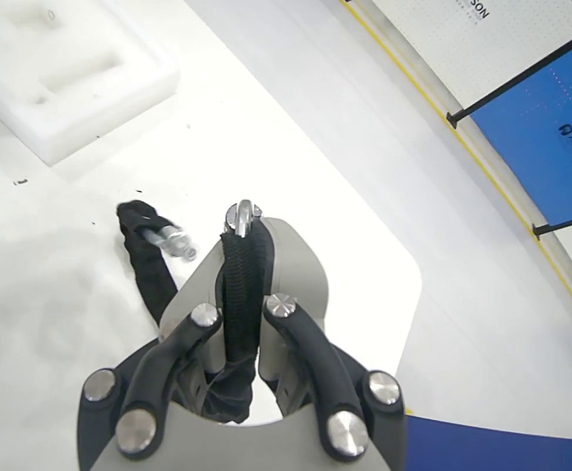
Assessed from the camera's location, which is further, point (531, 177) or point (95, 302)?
point (531, 177)

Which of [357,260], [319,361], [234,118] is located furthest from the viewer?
[357,260]

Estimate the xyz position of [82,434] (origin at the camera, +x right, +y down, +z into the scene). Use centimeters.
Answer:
(-4.5, 4.5, 5.6)

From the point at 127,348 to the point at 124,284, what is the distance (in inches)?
2.46

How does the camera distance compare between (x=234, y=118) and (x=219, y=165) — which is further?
(x=234, y=118)

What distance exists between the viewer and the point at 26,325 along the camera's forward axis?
213 mm

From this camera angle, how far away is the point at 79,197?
0.267 m

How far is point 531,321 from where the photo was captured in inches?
90.57

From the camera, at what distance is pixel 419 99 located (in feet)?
8.065

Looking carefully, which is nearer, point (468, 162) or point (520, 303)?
point (520, 303)

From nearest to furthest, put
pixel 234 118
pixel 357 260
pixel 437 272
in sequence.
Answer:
1. pixel 234 118
2. pixel 357 260
3. pixel 437 272

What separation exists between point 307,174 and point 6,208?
1.292ft

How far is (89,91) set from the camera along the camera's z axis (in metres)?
0.272

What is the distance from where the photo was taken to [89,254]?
25.8cm

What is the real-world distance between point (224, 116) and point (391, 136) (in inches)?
72.74

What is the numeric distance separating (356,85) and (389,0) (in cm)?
95.7

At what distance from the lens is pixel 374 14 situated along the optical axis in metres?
2.367

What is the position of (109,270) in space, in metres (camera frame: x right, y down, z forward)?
(-0.180, 0.034, 0.264)

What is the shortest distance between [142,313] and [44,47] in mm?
302

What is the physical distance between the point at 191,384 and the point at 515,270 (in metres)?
3.015

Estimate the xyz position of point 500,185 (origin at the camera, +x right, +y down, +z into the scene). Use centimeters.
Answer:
(202.9, -47.8, 282.2)

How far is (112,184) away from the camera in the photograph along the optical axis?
11.45 inches

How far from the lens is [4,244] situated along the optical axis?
0.720 feet
